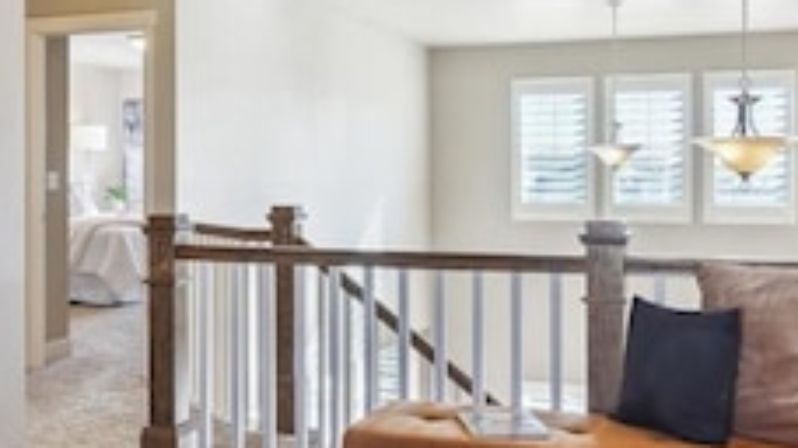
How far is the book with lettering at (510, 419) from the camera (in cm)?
339.8
